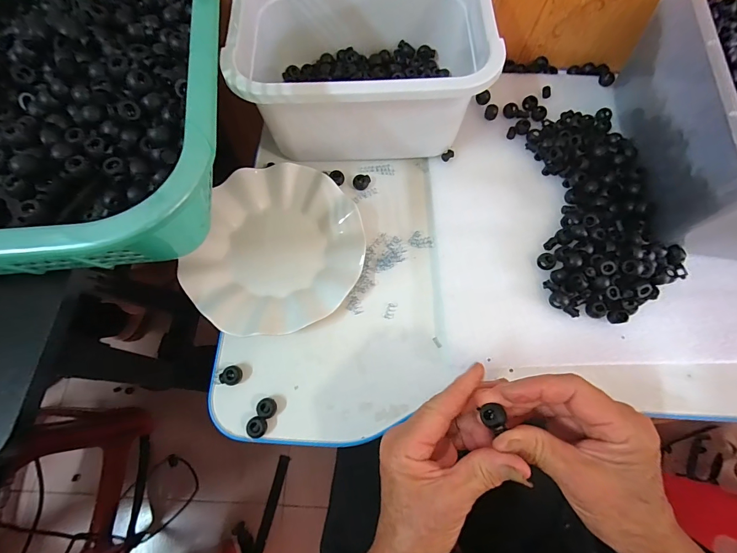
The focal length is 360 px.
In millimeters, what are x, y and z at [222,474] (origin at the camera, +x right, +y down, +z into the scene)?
(-382, 516, 930)

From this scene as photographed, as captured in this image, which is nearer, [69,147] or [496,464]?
[496,464]

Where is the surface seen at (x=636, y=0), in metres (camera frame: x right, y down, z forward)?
(0.306, -0.315, 0.407)

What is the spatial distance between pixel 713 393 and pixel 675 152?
237 mm

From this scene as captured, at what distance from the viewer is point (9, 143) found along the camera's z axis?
0.841 feet

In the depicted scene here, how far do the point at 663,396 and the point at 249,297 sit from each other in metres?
0.421

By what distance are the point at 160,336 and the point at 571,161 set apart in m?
0.547

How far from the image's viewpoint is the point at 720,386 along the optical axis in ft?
1.152

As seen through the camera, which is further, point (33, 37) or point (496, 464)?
point (33, 37)

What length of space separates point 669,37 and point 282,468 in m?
1.033

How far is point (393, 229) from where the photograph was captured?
15.63 inches

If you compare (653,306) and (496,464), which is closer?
(496,464)

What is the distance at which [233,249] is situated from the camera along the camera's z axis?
0.381 meters

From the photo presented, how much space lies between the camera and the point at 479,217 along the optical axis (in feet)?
1.316

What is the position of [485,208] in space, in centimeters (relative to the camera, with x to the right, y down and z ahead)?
(13.3, -7.7, 40.5)

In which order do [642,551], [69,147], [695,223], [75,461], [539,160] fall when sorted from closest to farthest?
[642,551], [69,147], [695,223], [539,160], [75,461]

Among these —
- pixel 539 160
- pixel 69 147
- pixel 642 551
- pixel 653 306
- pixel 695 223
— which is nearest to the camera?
pixel 642 551

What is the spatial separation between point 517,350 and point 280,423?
9.26 inches

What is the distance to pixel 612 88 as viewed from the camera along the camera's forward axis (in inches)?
18.29

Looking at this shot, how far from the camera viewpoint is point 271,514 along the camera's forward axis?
2.817 feet

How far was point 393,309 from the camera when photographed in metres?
0.366

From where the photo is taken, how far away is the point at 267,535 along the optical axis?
845 mm

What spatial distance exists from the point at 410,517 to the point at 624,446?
141mm
